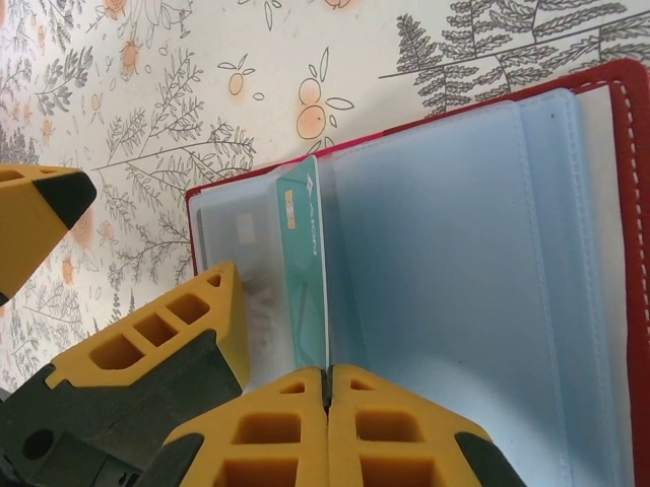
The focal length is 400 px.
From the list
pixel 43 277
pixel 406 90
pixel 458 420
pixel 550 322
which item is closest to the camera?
pixel 458 420

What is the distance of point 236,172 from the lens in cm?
16.1

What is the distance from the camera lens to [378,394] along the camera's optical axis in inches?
3.01

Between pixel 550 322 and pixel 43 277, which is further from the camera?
pixel 43 277

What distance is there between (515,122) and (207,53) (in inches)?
5.11

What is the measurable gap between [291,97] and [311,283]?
0.066 m

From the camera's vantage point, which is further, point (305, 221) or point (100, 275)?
point (100, 275)

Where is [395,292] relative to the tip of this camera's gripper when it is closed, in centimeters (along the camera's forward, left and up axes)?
(1.9, -1.9, 2.0)

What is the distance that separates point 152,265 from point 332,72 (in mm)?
145

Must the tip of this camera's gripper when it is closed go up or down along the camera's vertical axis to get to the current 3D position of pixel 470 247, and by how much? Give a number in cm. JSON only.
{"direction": "up", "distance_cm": 3.3}

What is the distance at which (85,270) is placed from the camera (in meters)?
0.276

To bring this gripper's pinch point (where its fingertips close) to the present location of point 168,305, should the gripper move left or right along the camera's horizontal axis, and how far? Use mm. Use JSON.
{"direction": "left", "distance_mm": 47}

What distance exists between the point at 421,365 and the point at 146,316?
78mm

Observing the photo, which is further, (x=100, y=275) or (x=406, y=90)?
(x=100, y=275)

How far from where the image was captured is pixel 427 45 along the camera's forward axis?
106 millimetres

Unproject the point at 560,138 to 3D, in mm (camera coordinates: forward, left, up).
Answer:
(83, -49, 22)

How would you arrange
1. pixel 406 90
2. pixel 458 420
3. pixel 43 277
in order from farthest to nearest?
pixel 43 277 > pixel 406 90 > pixel 458 420

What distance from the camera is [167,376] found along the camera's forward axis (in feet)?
0.319

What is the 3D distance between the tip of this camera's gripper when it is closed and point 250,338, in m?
0.072

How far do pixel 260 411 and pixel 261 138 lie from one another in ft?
0.346

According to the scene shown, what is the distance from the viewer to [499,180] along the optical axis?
0.299 feet

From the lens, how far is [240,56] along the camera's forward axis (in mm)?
152

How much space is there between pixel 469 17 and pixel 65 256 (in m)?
0.313

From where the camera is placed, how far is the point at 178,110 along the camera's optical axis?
0.183 metres

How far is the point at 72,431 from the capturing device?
0.277 feet

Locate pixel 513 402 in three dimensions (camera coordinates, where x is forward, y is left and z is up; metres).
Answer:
(0.096, -0.045, -0.039)

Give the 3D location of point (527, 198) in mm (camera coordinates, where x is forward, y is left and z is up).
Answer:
(88, -44, 10)
